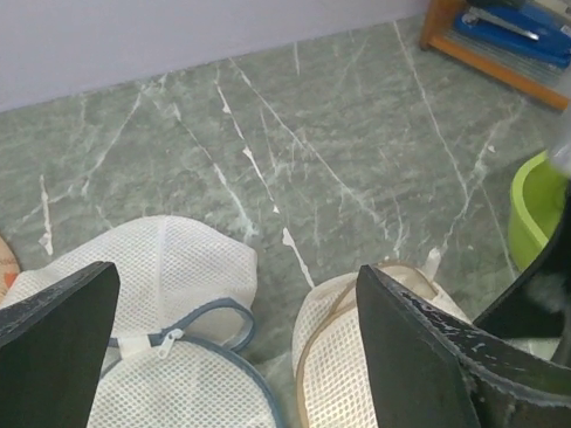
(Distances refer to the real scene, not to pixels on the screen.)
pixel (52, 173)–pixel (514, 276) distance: 48 centimetres
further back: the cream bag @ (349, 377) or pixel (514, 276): pixel (514, 276)
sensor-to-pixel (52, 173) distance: 53 centimetres
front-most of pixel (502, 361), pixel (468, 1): pixel (502, 361)
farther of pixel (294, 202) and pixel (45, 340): pixel (294, 202)
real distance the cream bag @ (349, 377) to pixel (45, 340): 32 centimetres
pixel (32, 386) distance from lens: 9 centimetres
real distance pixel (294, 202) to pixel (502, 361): 44 centimetres
